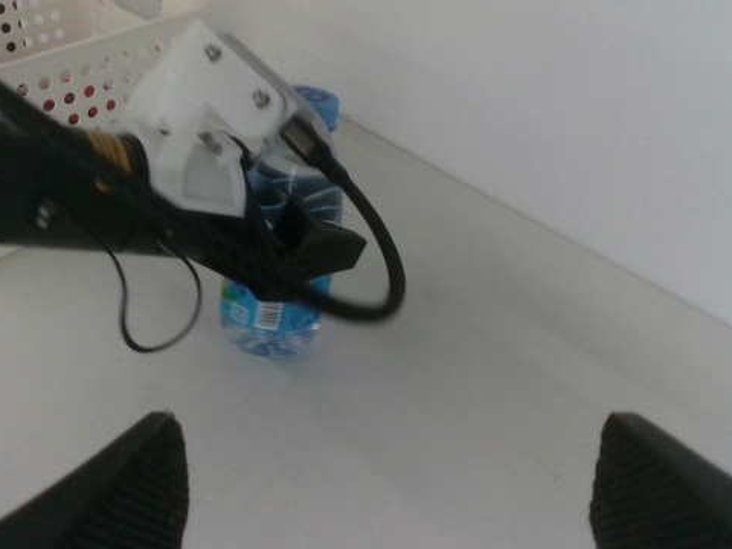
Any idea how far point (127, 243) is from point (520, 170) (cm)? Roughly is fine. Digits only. 38
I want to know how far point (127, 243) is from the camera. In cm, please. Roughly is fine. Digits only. 31
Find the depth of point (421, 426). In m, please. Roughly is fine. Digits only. 0.43
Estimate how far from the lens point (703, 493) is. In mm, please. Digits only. 88
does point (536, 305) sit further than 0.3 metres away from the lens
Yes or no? yes
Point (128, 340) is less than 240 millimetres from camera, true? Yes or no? no
